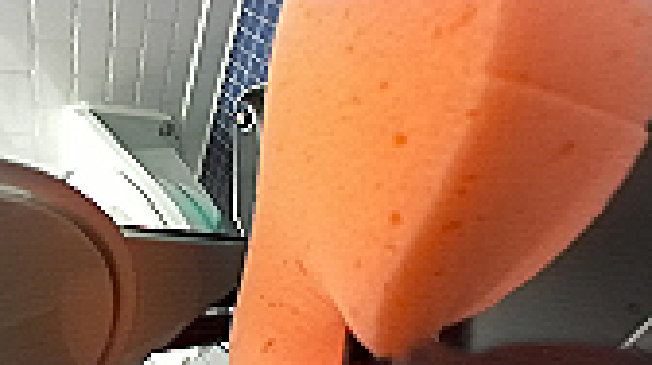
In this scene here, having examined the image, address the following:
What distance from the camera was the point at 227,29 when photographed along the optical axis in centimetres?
105.6

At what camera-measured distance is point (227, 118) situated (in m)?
1.145

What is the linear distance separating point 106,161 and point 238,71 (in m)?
0.489

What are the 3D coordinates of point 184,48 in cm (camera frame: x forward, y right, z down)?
(99.5, -39.0, -40.4)

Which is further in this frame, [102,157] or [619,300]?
[102,157]

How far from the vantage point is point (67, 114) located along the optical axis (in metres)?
0.872

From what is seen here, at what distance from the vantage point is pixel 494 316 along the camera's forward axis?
0.421 metres

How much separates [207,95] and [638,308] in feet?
3.762

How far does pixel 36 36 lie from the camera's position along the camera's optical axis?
74.4cm

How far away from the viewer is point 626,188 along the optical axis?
339 mm

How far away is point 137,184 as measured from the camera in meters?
0.715

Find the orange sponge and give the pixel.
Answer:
(436, 165)

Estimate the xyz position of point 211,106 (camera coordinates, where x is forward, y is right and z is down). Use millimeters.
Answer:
(1182, -367, -276)

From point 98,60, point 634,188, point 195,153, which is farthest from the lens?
point 195,153

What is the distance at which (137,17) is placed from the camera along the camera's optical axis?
0.864 m

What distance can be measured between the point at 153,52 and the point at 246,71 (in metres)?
0.265

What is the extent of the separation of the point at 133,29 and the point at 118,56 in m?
0.082

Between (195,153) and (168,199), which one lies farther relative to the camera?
(195,153)
